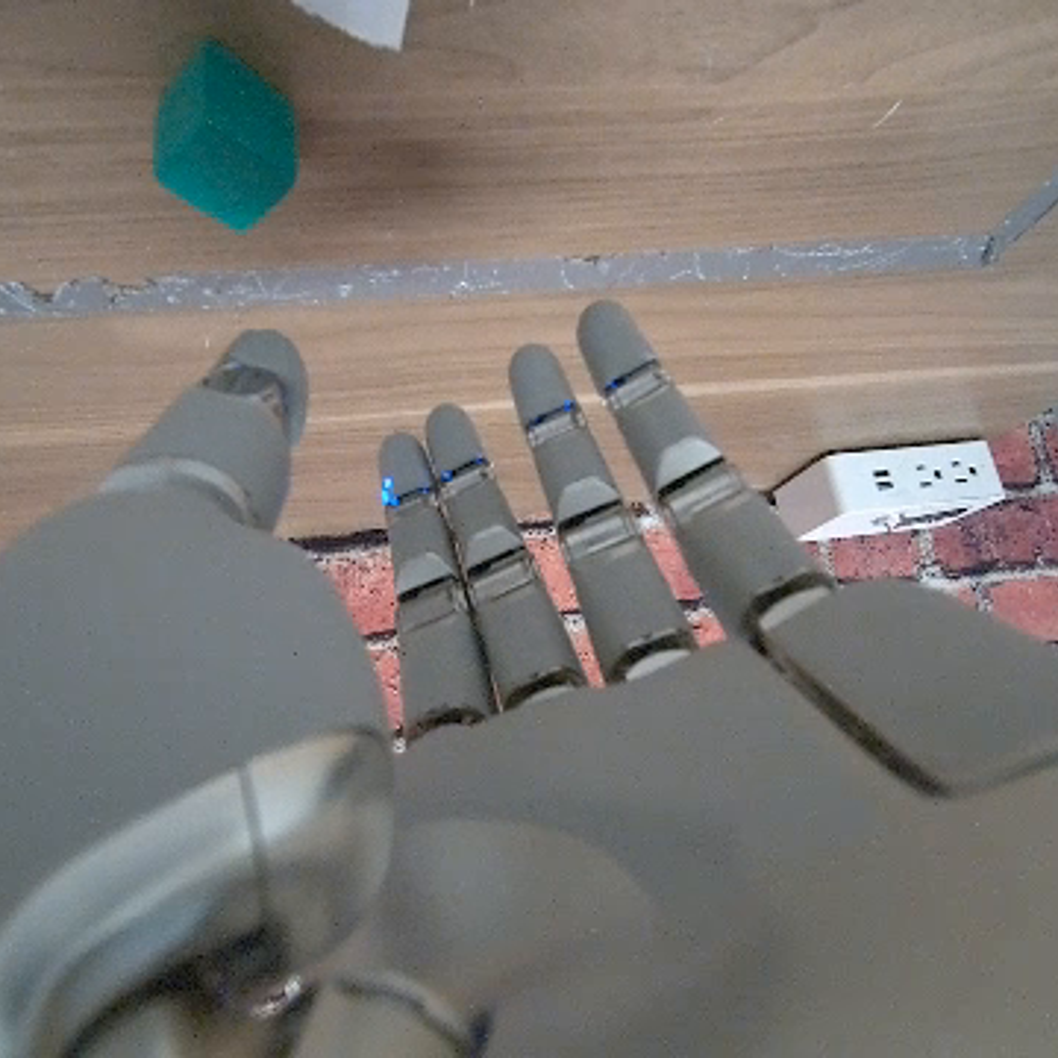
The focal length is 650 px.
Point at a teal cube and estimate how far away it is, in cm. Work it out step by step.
Pixel: (227, 136)
Opposite edges: (181, 198), (272, 83)
Apparent span = √((272 - 181)² + (198 - 83)²) = 147 px
Real span ≈ 3.5 cm
Depth = focal length × real span / apparent span = 650 × 3.5 / 147 = 15.5 cm
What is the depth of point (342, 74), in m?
0.167
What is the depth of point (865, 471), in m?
0.470
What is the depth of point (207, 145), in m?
0.151
